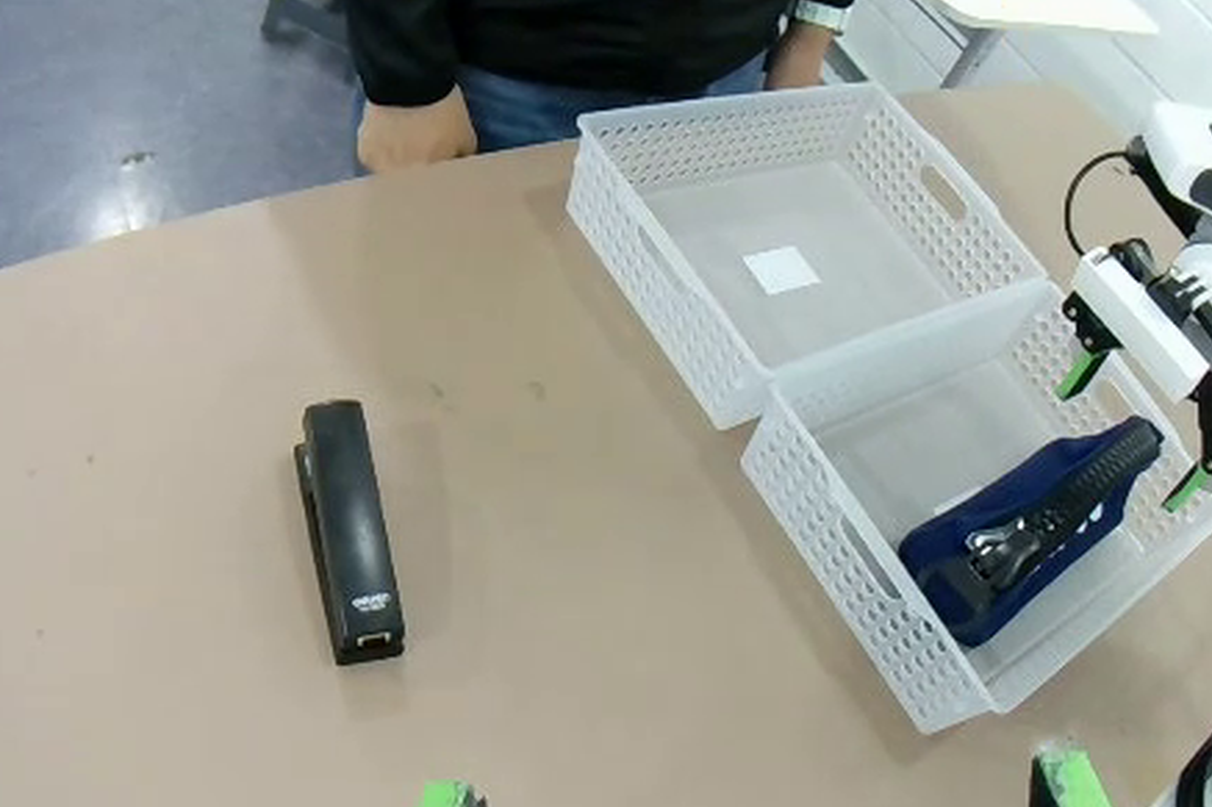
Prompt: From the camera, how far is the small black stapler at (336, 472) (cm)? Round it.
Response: It's about 43cm away.

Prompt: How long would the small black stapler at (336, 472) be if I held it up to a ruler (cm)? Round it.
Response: 12cm end to end.

